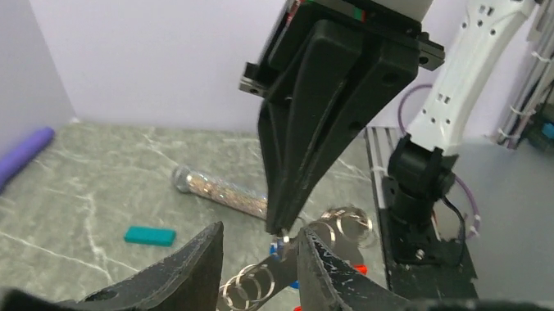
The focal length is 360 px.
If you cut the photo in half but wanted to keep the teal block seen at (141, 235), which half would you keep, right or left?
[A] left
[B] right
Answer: A
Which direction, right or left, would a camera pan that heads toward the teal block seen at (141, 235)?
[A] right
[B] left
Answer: B
